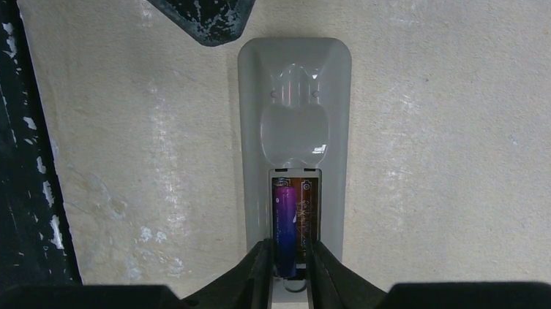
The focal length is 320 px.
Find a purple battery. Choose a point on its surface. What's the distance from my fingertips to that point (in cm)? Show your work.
Where the fingertips would meet: pixel (290, 235), depth ≈ 14.8 cm
Purple battery: pixel (285, 196), depth ≈ 14.5 cm
Forward = object depth − fingertip depth = 14.5 − 14.8 = -0.3 cm
Right of the fingertips ≈ -0.2 cm
Down from the fingertips ≈ -1.8 cm
Distance = √(forward² + right² + down²) = √((-0.3)² + (-0.2)² + (-1.8)²) = 1.8 cm
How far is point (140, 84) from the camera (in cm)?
14.8
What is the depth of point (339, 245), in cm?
16.9
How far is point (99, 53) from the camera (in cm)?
14.3
